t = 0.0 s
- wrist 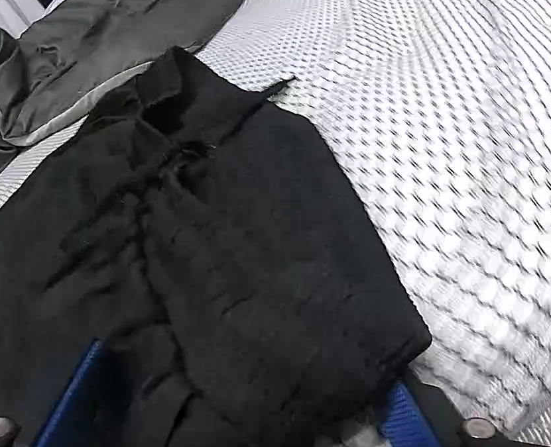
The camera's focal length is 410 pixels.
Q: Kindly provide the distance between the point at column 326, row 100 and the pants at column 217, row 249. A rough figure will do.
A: 0.14 m
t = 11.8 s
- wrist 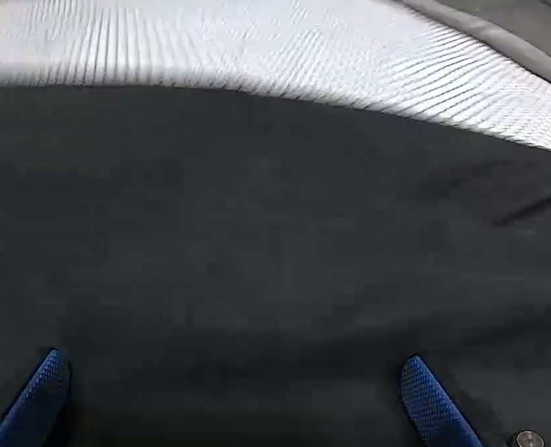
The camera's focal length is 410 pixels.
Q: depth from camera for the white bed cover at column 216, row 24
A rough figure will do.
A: 0.35 m
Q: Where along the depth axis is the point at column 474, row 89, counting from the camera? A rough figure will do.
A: 0.32 m
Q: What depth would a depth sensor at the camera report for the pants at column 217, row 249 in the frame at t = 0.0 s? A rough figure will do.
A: 0.16 m
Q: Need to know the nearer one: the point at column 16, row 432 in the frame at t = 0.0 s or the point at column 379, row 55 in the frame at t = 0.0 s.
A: The point at column 16, row 432 in the frame at t = 0.0 s
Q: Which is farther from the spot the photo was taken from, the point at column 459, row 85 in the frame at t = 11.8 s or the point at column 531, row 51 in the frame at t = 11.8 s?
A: The point at column 531, row 51 in the frame at t = 11.8 s
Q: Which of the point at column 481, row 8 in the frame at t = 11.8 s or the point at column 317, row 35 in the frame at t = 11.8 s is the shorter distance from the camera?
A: The point at column 317, row 35 in the frame at t = 11.8 s
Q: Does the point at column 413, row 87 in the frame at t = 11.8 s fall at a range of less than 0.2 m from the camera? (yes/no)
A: No
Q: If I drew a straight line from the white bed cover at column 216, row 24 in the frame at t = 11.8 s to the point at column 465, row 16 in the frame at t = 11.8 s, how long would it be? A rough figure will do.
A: 0.31 m
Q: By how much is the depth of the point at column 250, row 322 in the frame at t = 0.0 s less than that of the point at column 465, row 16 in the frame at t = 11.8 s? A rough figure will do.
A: 0.30 m
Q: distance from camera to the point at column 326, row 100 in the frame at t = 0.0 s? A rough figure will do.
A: 0.25 m
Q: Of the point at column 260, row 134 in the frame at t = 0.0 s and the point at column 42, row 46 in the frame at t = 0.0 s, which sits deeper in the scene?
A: The point at column 42, row 46 in the frame at t = 0.0 s
